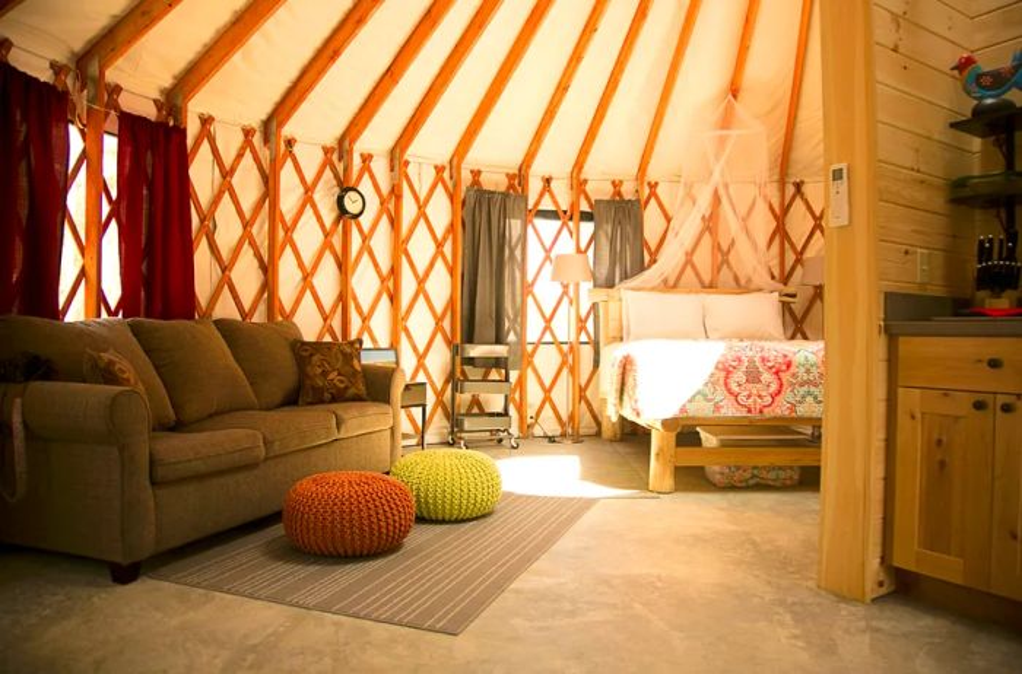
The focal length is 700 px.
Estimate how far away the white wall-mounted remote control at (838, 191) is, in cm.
203.3
